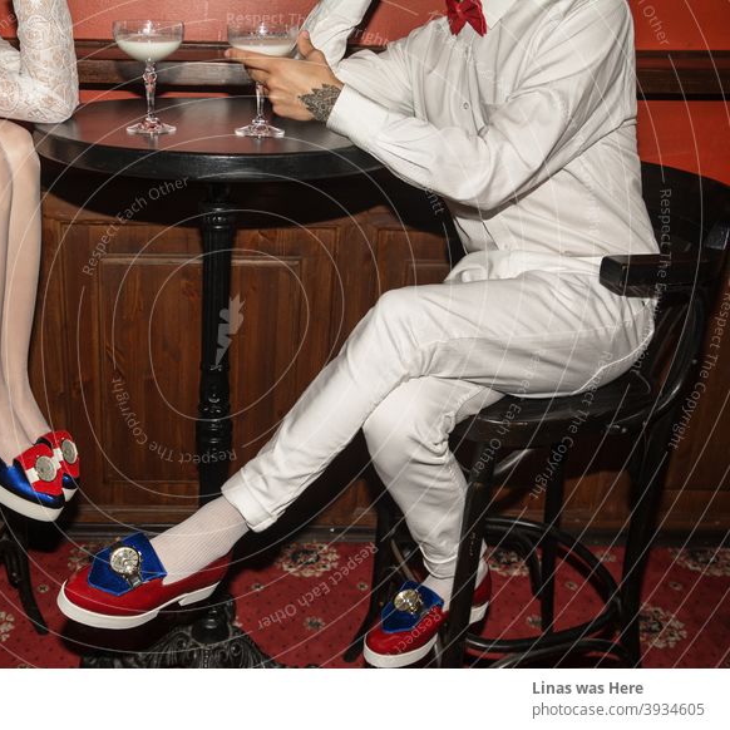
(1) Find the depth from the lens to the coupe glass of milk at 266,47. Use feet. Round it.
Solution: 8 ft
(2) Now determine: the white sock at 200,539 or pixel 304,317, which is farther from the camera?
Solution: pixel 304,317
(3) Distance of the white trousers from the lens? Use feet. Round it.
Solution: 7 ft
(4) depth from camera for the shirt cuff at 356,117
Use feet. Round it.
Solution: 7 ft
